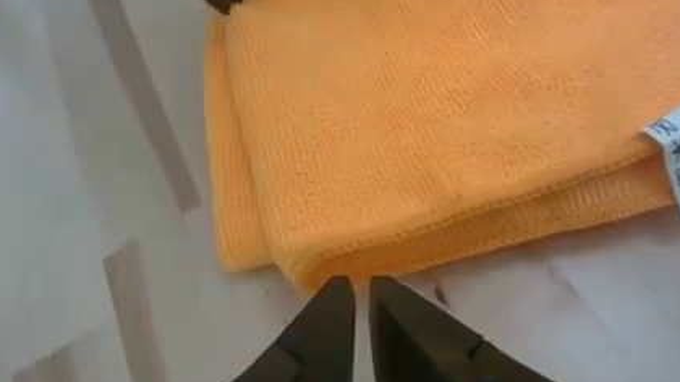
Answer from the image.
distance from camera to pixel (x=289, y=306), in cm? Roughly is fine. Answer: The camera is 17 cm from pixel (x=289, y=306).
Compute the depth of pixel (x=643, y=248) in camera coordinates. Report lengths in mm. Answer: 152 mm.
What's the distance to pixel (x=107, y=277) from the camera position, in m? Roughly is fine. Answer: The camera is 0.19 m from pixel (x=107, y=277).
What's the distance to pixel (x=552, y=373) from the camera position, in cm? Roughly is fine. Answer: About 14 cm.
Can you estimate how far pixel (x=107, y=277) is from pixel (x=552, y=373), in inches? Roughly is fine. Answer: Straight line: 6 in.
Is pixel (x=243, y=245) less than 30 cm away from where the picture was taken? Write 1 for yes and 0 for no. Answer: 1
